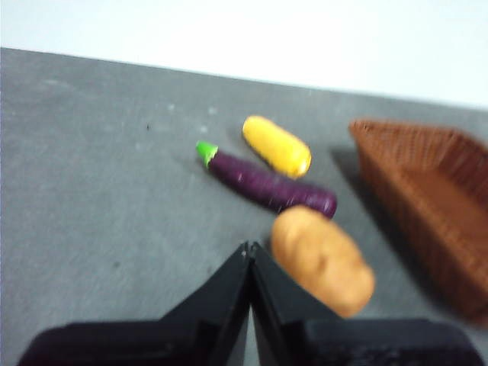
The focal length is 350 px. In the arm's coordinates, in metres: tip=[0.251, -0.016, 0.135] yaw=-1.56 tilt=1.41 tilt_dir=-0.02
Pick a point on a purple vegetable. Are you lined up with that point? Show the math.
Purple vegetable: at (267, 182)
Where the gripper would land if lowered vertically: below the image
Error right in the image: about 0.034 m
Error up in the image: about 0.210 m
Image right, in the arm's axes = (cos(yaw), sin(yaw)) = (cos(-1.56), sin(-1.56)) = (0.011, -1.000)
Image up, in the arm's axes = (-sin(yaw), cos(yaw)) = (1.000, 0.011)
Move = error right * image right + error up * image up = 0.034 * (0.011, -1.000) + 0.210 * (1.000, 0.011) = (0.210, -0.032) m
Goal = tip + move = (0.251, -0.016) + (0.210, -0.032) = (0.461, -0.048) m
Length of the move = sqrt(0.210^2 + (-0.032)^2) = 0.212 m
Lined up (within 0.02 m)? 0.212 >= 0.02, so no
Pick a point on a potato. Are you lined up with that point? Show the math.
Potato: at (324, 260)
Where the gripper would land if lowered vertically: below the image
Error right in the image: about 0.066 m
Error up in the image: about 0.081 m
Image right, in the arm's axes = (cos(yaw), sin(yaw)) = (cos(-1.56), sin(-1.56)) = (0.011, -1.000)
Image up, in the arm's axes = (-sin(yaw), cos(yaw)) = (1.000, 0.011)
Move = error right * image right + error up * image up = 0.066 * (0.011, -1.000) + 0.081 * (1.000, 0.011) = (0.082, -0.065) m
Goal = tip + move = (0.251, -0.016) + (0.082, -0.065) = (0.333, -0.081) m
Length of the move = sqrt(0.082^2 + (-0.065)^2) = 0.105 m
Lined up (within 0.02 m)? 0.105 >= 0.02, so no
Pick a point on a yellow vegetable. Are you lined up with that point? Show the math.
Yellow vegetable: at (276, 146)
Where the gripper would land if lowered vertically: below the image
Error right in the image: about 0.049 m
Error up in the image: about 0.296 m
Image right, in the arm's axes = (cos(yaw), sin(yaw)) = (cos(-1.56), sin(-1.56)) = (0.011, -1.000)
Image up, in the arm's axes = (-sin(yaw), cos(yaw)) = (1.000, 0.011)
Move = error right * image right + error up * image up = 0.049 * (0.011, -1.000) + 0.296 * (1.000, 0.011) = (0.297, -0.046) m
Goal = tip + move = (0.251, -0.016) + (0.297, -0.046) = (0.548, -0.062) m
Length of the move = sqrt(0.297^2 + (-0.046)^2) = 0.301 m
Lined up (within 0.02 m)? 0.301 >= 0.02, so no
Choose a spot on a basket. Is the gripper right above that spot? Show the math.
Basket: at (435, 191)
Where the gripper would land if lowered vertically: below the image
Error right in the image: about 0.267 m
Error up in the image: about 0.288 m
Image right, in the arm's axes = (cos(yaw), sin(yaw)) = (cos(-1.56), sin(-1.56)) = (0.011, -1.000)
Image up, in the arm's axes = (-sin(yaw), cos(yaw)) = (1.000, 0.011)
Move = error right * image right + error up * image up = 0.267 * (0.011, -1.000) + 0.288 * (1.000, 0.011) = (0.291, -0.264) m
Goal = tip + move = (0.251, -0.016) + (0.291, -0.264) = (0.542, -0.280) m
Length of the move = sqrt(0.291^2 + (-0.264)^2) = 0.393 m
Lined up (within 0.02 m)? 0.393 >= 0.02, so no
